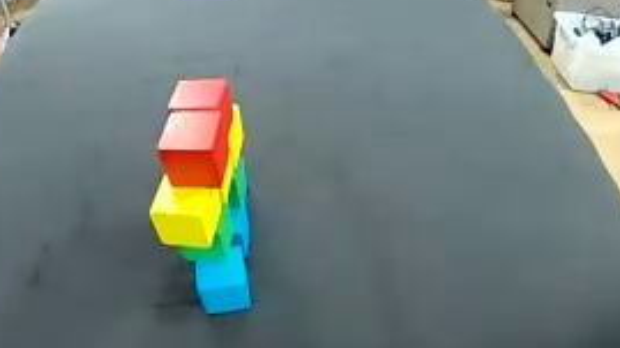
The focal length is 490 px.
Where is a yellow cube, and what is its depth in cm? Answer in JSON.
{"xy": [185, 210], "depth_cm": 25.6}
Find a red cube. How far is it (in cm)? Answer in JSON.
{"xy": [197, 134], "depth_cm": 24.9}
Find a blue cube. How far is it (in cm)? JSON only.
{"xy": [222, 280], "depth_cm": 29.6}
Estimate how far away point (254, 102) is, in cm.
45.1
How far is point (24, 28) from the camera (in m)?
0.618
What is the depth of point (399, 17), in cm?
55.0
